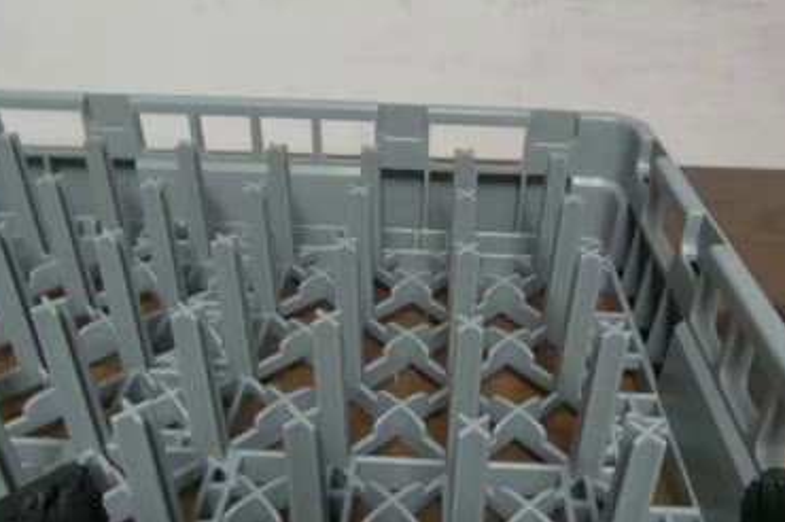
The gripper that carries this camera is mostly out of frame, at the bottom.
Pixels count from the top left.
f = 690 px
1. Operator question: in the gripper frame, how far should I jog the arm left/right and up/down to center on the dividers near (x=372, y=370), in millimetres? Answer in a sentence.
To center the dividers near (x=372, y=370) on the tool axis, the gripper moves 22 millimetres left and 128 millimetres down.
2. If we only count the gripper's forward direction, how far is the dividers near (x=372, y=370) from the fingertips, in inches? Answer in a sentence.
For the fingertips to be even with the dividers near (x=372, y=370), the arm must advance 8.5 inches.
